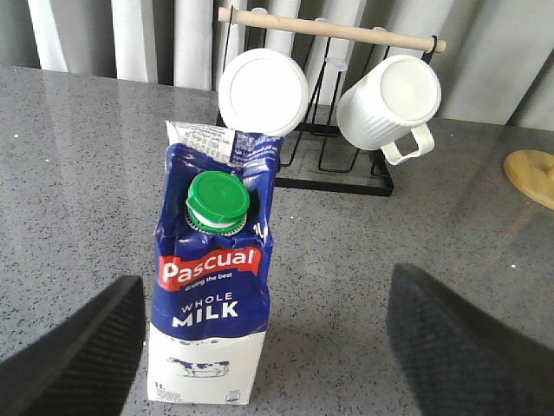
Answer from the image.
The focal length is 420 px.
How much distance lies between the milk at (212,303) and point (27,164), point to point?
~35.0 centimetres
How far is point (501,122) away from point (201,29)?
Around 50.8 centimetres, point to point.
What's the length of the vector from point (253,254) to point (184,245)?
Somewhere around 3.6 centimetres.
